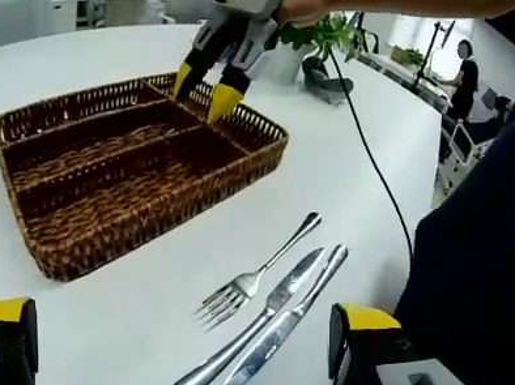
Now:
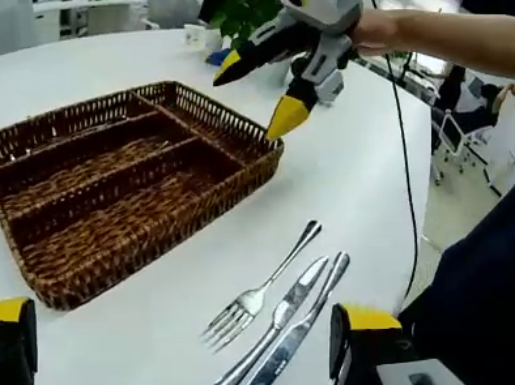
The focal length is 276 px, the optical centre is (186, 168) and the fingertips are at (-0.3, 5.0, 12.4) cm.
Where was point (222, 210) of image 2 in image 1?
[224, 196]
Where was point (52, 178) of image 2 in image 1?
[62, 157]
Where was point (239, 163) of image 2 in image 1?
[243, 151]
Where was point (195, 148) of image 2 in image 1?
[201, 135]
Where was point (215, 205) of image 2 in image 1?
[216, 190]
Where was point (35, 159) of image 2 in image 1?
[46, 138]
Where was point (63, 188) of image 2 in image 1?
[71, 166]
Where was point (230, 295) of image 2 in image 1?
[226, 278]
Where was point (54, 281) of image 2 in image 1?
[54, 248]
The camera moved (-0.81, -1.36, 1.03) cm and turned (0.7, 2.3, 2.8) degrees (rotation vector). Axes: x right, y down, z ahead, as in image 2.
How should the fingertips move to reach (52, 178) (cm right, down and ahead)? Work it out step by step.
Same point in image 1: (62, 157)
Lens distortion: too large to triangulate
Estimated depth ~ 31.1 cm
Right of the camera ~ -16.4 cm
Down from the camera ~ 1.1 cm
Offset = (right, down, depth) - fingertips = (-16.4, 1.1, 31.1) - (-0.3, 5.0, 12.4) = (-16.1, -3.9, 18.7) cm
Would closing now pinch that exact spot? no
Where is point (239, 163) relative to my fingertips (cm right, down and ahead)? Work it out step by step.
Same point in image 1: (243, 151)
Lens distortion: small
Without the rotation = (243, 151) rotated by (-0.7, -2.3, -2.8) degrees = (231, 152)
Shift in y = 152 - 163 = -11 px
Pixels from centre = 152 - 168 = -16 px
Depth = (focal length * move down - pixels from centre * move ahead) / shift = (276 * (-1.36) - (-16) * 1.03) / (-11) = (-375.36 - (-16.48)) / (-11) = -358.88 / (-11) = 32.6 cm
Right of the camera ~ 6.4 cm
Down from the camera ~ -0.6 cm
Offset = (right, down, depth) - fingertips = (6.4, -0.6, 32.6) - (-0.3, 5.0, 12.4) = (6.7, -5.6, 20.2) cm
Would closing now pinch that exact spot? no
